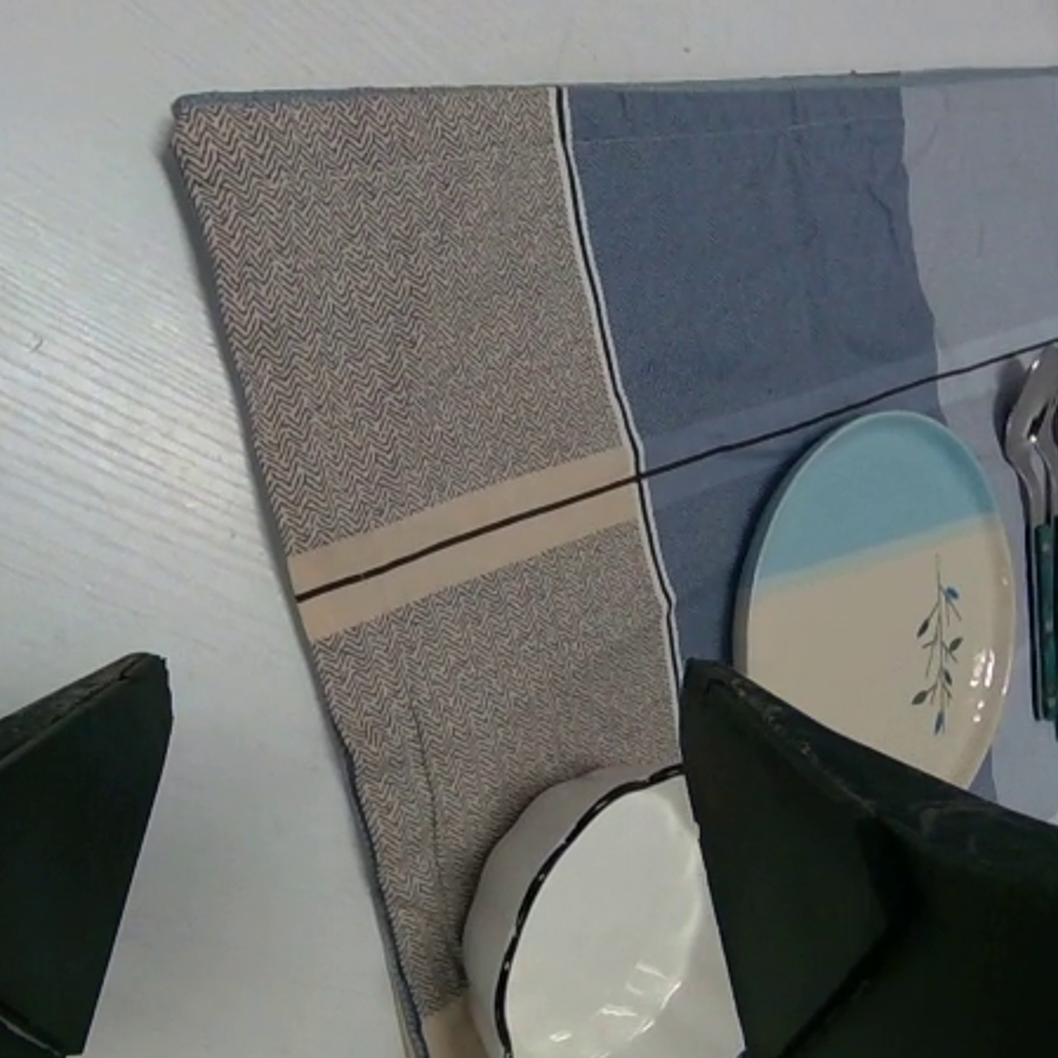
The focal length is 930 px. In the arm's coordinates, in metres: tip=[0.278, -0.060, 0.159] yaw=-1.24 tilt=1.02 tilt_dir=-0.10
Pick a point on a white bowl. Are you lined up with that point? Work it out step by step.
White bowl: pixel (604, 1014)
Where the gripper would land if lowered straight down: (161, 631)
Offset right in the picture: about 0.169 m
Offset up in the picture: about -0.154 m
Picture right, in the arm's axes = (cos(yaw), sin(yaw)) = (cos(-1.24), sin(-1.24)) = (0.325, -0.946)
Picture up, in the arm's axes = (-sin(yaw), cos(yaw)) = (0.946, 0.325)
Move = offset right * picture right + offset up * picture up = 0.169 * (0.325, -0.946) + (-0.154) * (0.946, 0.325) = (-0.091, -0.210) m
Target = tip + move = (0.278, -0.060) + (-0.091, -0.210) = (0.187, -0.270) m
Length of the move = sqrt((-0.091)^2 + (-0.210)^2) = 0.229 m
Lined up (within 0.02 m)? 0.229 >= 0.02, so no
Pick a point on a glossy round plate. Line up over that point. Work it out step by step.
Glossy round plate: pixel (877, 594)
Where the gripper would land if lowered straight down: (161, 631)
Offset right in the picture: about 0.331 m
Offset up in the picture: about 0.008 m
Picture right, in the arm's axes = (cos(yaw), sin(yaw)) = (cos(-1.24), sin(-1.24)) = (0.325, -0.946)
Picture up, in the arm's axes = (-sin(yaw), cos(yaw)) = (0.946, 0.325)
Move = offset right * picture right + offset up * picture up = 0.331 * (0.325, -0.946) + 0.008 * (0.946, 0.325) = (0.115, -0.311) m
Target = tip + move = (0.278, -0.060) + (0.115, -0.311) = (0.393, -0.371) m
Length of the move = sqrt(0.115^2 + (-0.311)^2) = 0.332 m
Lined up before moving (within 0.02 m)? 0.332 >= 0.02, so no
